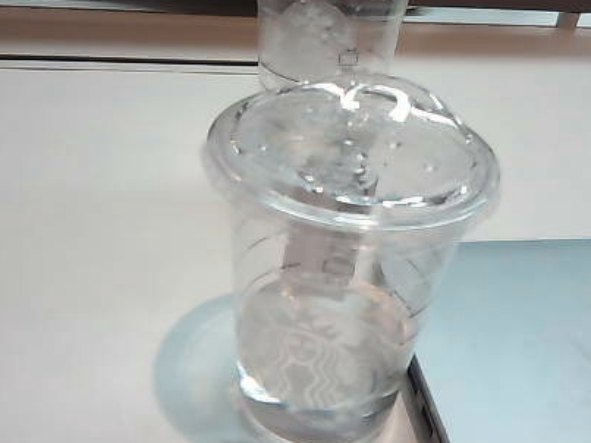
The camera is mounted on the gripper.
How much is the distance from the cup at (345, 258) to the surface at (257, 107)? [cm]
6.2 centimetres
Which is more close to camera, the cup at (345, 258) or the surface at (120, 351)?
the cup at (345, 258)
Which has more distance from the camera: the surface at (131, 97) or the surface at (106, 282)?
the surface at (131, 97)
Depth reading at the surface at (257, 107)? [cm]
22.0 centimetres
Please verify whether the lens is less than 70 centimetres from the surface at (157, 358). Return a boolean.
true
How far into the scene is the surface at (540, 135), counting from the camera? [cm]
52.7 centimetres
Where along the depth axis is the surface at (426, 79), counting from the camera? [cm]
60.3 centimetres
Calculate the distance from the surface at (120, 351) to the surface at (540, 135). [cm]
37.7 centimetres
